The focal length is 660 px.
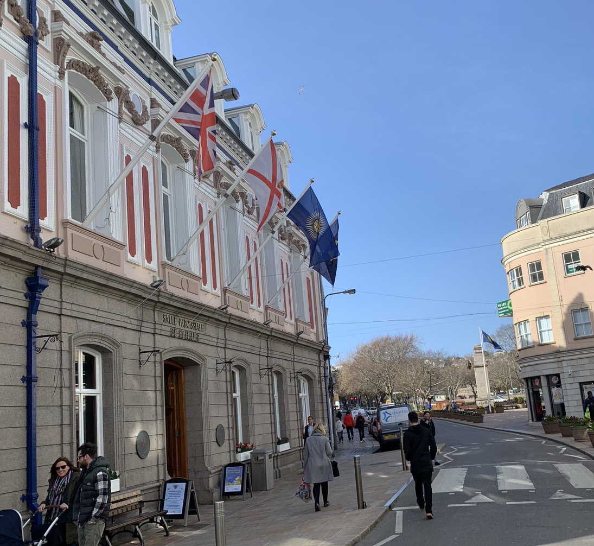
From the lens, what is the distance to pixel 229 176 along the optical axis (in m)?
20.6

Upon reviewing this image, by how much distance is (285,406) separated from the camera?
2364cm

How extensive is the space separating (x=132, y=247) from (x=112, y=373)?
9.51 ft

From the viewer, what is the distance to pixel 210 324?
17.3 metres

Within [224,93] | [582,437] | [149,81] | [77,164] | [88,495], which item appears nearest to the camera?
[88,495]

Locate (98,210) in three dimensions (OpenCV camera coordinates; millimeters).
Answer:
(-3549, -1109, 11708)

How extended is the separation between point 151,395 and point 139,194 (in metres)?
4.43

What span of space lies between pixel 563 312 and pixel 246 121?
22.9 metres

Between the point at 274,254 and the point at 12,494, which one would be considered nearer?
the point at 12,494

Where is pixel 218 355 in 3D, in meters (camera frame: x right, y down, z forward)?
(-2.11, 2.23, 17.63)

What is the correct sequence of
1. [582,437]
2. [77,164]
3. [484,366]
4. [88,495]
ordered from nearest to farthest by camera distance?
1. [88,495]
2. [77,164]
3. [582,437]
4. [484,366]

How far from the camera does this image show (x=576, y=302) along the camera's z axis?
123 feet

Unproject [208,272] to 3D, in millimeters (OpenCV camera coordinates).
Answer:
(-2436, -22, 18042)

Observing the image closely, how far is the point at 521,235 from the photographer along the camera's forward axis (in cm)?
4029

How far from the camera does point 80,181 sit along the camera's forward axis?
1281 centimetres

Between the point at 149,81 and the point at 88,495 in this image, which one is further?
the point at 149,81

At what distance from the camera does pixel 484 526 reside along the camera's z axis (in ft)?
32.2

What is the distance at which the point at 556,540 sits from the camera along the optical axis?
8.56 m

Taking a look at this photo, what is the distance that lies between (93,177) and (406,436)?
7883 millimetres

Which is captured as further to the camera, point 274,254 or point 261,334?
point 274,254

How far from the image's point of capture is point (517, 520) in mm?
10047

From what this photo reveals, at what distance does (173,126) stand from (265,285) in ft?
27.3

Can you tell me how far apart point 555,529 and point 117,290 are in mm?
8470
